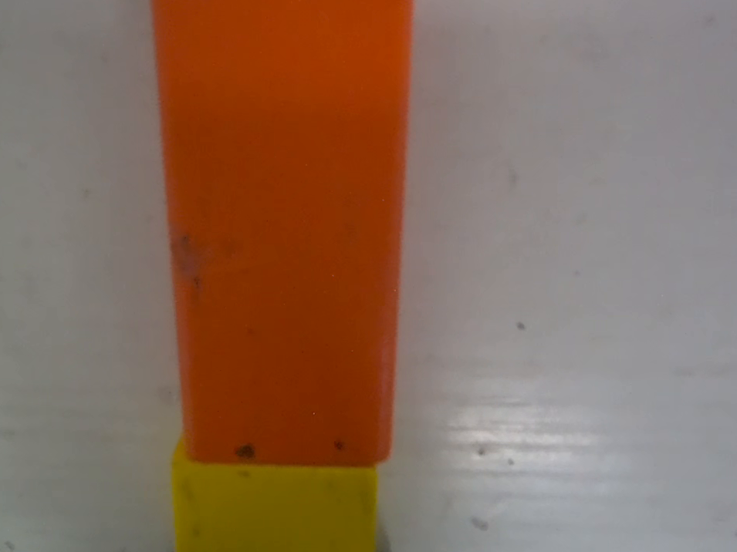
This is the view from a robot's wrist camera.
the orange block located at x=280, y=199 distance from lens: 6.3 cm
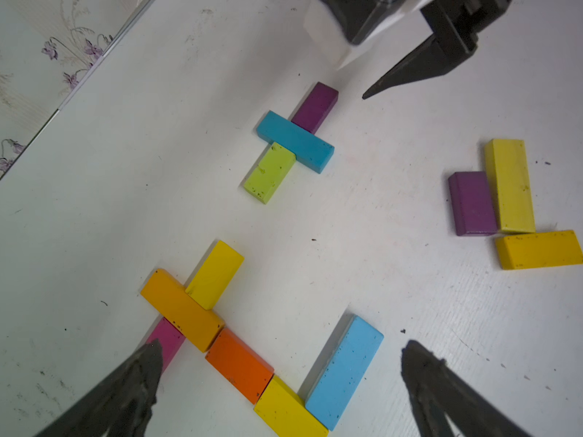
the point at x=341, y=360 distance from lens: 22.0 cm
